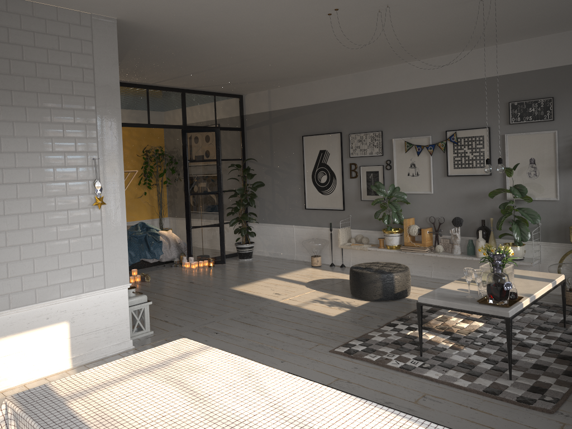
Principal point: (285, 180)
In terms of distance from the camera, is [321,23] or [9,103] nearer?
[9,103]

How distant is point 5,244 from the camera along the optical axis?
3761 millimetres

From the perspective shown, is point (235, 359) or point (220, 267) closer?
point (235, 359)

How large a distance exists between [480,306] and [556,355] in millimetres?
879

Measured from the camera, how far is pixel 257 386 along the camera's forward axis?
1.84 metres

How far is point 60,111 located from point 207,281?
3768 millimetres

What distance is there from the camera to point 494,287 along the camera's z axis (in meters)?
3.66

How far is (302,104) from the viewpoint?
8302 millimetres

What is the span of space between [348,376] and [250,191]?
5067mm

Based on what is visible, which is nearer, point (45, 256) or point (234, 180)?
point (45, 256)

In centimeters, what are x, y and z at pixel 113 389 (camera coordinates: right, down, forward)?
(-65, 79, 186)

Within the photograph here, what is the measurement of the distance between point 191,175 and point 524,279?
5.51m

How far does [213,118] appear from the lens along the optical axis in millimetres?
8799

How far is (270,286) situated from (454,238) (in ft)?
8.22

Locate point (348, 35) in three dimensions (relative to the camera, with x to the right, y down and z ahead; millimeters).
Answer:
(675, -1574, 5354)

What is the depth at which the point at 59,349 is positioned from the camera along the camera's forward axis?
160 inches

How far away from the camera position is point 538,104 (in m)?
5.78

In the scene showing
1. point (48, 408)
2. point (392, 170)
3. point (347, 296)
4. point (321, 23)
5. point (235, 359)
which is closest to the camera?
point (48, 408)

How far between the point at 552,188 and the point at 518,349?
2.40 m

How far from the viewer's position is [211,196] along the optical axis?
836 centimetres

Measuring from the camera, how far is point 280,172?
8.73 metres

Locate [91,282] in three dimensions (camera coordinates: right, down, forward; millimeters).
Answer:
(-1669, 879, 4248)

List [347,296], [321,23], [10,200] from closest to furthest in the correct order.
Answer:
[10,200] → [321,23] → [347,296]
